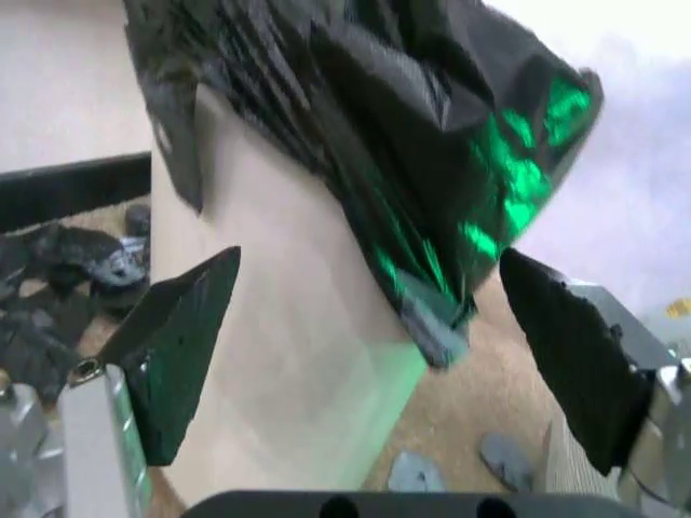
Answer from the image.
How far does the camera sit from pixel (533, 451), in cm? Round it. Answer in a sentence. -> From where the picture was taken, pixel (533, 451) is about 44 cm away.
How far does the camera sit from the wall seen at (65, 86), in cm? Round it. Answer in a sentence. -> From where the picture was taken, the wall seen at (65, 86) is about 38 cm away.
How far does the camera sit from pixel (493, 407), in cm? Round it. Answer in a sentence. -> From where the picture was taken, pixel (493, 407) is about 46 cm away.
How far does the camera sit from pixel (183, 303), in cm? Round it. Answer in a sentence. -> From where the picture was taken, pixel (183, 303) is about 9 cm away.
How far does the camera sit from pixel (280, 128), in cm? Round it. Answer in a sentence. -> From where the picture was taken, pixel (280, 128) is about 14 cm away.
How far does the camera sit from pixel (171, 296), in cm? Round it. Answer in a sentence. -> From where the picture was taken, pixel (171, 296) is about 9 cm away.
